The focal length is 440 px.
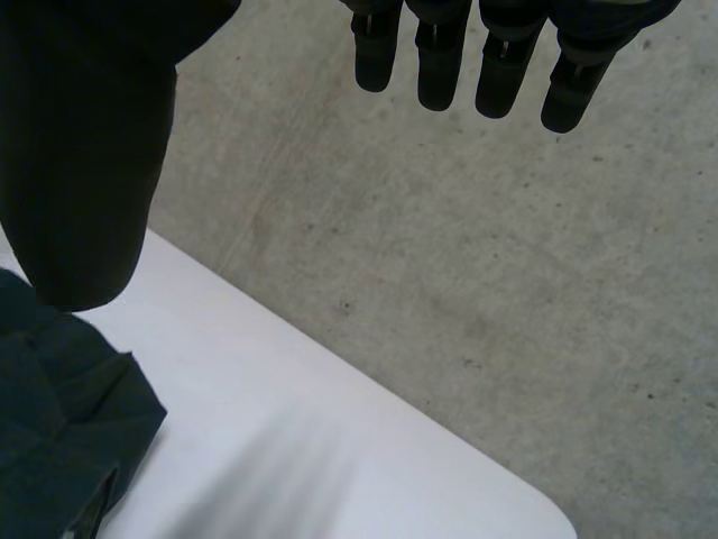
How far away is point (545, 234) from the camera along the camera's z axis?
0.620 metres

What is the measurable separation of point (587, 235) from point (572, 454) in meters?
0.322

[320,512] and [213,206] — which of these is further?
[213,206]

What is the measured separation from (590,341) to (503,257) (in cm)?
17.1

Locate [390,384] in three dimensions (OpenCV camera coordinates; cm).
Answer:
(5.6, 18.6, 69.3)

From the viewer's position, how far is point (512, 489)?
24.30 inches

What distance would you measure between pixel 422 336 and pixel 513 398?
16.1 cm

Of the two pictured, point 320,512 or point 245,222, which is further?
point 245,222

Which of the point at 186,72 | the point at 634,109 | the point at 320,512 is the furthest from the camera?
the point at 186,72

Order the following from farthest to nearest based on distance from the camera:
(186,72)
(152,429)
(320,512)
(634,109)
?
(186,72)
(634,109)
(320,512)
(152,429)

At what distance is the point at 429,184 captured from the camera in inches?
25.50

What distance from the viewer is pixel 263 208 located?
70.7cm

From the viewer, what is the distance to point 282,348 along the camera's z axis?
0.618m

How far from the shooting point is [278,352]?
0.604 metres

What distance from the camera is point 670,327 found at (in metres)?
0.599

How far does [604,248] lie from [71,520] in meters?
0.639

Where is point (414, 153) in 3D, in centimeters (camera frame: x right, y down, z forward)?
(8.7, -16.5, 64.7)

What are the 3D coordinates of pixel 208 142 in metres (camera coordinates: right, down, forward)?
(-0.238, -0.201, 0.715)

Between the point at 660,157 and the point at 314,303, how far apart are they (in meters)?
0.526

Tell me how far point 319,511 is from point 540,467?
42.6 cm

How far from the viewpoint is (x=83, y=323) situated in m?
0.371

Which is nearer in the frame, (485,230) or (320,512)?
(320,512)

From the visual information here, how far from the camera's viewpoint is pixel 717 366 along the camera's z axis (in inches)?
23.30
